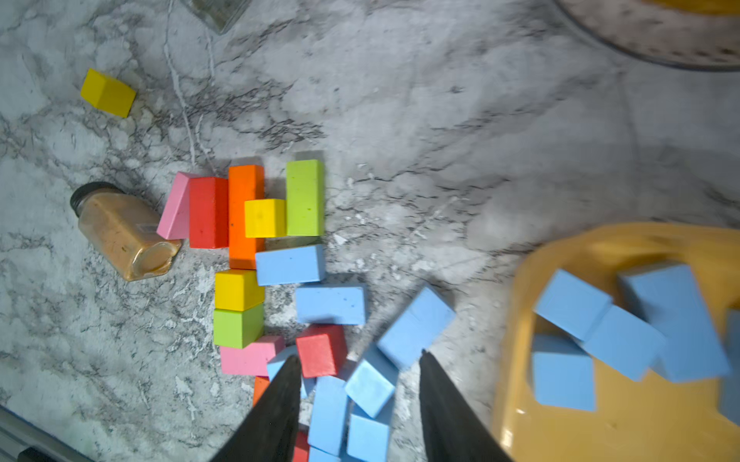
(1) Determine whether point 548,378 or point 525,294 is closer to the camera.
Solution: point 525,294
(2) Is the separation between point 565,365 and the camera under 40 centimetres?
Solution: yes
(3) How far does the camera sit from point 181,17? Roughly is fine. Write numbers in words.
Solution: twenty-eight centimetres
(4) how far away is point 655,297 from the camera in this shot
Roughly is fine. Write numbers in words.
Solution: fifteen centimetres
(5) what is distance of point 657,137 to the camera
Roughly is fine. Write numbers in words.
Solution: seventeen centimetres
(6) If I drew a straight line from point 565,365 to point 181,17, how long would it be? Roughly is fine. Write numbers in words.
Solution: forty-five centimetres
